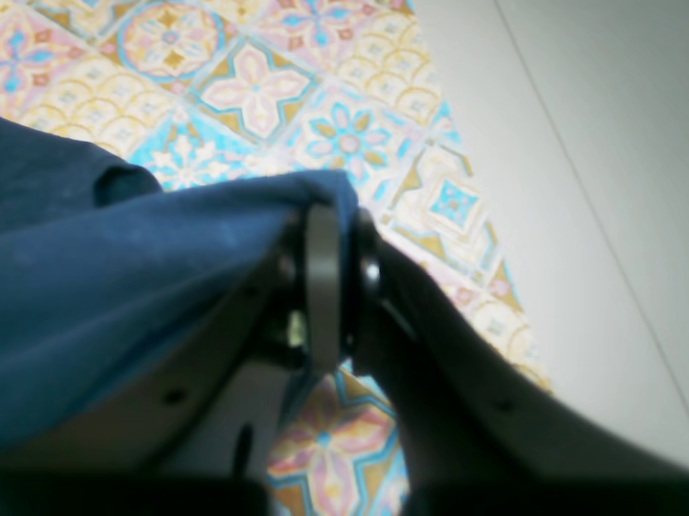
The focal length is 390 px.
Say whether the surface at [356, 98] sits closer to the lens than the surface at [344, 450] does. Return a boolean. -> False
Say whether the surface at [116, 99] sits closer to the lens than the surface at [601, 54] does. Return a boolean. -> True
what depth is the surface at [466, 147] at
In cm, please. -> 30.4 centimetres.
